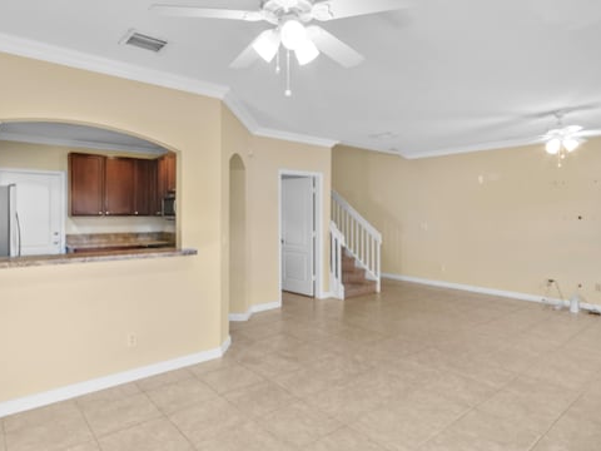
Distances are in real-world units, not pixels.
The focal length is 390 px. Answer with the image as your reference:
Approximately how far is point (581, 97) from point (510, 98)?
0.71 m

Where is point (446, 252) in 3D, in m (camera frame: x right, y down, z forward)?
(2.86, 0.53, 7.74)

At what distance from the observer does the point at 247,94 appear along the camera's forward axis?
407 centimetres

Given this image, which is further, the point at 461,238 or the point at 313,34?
the point at 461,238

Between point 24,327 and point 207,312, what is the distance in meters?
1.53

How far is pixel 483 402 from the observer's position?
3.16 m

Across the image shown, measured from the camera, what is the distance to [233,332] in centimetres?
480

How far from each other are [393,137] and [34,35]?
5.03 meters

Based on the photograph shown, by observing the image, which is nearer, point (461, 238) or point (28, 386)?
point (28, 386)

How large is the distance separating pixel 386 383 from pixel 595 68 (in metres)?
3.26

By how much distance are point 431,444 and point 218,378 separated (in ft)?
6.03

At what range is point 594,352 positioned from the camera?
14.2ft

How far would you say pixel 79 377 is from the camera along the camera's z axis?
313cm

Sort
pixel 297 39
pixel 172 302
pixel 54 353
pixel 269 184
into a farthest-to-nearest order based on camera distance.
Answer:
pixel 269 184 → pixel 172 302 → pixel 54 353 → pixel 297 39

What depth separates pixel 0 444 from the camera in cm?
246

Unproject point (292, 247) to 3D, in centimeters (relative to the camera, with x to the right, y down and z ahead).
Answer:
(-15, 39, 692)

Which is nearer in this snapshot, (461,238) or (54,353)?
(54,353)

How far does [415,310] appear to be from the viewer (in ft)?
19.9

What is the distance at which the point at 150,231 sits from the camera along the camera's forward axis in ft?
22.3

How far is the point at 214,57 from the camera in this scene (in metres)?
3.10

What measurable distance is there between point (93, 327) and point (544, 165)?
6.85m

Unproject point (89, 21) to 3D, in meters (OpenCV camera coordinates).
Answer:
(-1.40, -1.35, 2.53)

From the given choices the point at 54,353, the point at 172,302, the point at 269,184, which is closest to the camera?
the point at 54,353
